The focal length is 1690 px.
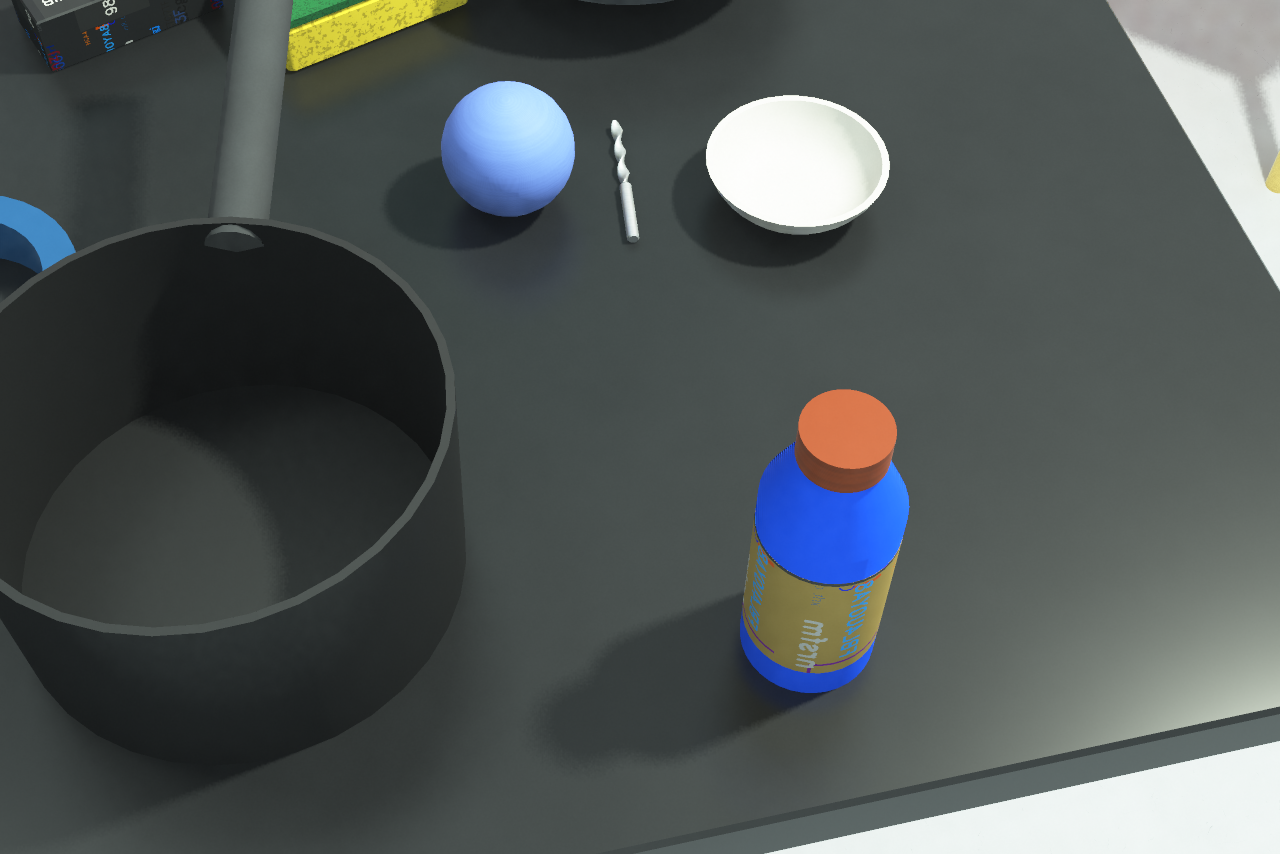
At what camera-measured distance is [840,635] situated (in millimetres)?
570

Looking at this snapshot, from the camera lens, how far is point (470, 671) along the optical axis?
60.5cm

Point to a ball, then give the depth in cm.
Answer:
(507, 148), 69.2 cm

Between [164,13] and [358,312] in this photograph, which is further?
[164,13]

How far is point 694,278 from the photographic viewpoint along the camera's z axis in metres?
0.716

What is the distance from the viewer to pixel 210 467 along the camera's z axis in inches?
25.57

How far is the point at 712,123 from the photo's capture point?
77.2cm

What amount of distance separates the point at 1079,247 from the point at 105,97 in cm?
44.3

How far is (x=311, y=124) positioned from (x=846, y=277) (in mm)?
252

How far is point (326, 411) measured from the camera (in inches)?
26.24

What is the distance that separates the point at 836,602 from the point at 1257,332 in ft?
0.870

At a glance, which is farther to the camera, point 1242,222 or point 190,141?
point 1242,222

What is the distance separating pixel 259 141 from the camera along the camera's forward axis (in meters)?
0.620

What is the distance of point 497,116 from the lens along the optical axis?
2.273 ft

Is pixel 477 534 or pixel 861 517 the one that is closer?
pixel 861 517

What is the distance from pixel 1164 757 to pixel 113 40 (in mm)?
557

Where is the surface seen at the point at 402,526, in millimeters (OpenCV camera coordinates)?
(-74, 31, 528)

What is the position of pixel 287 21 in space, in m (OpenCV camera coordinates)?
(-0.136, -0.156, 0.652)
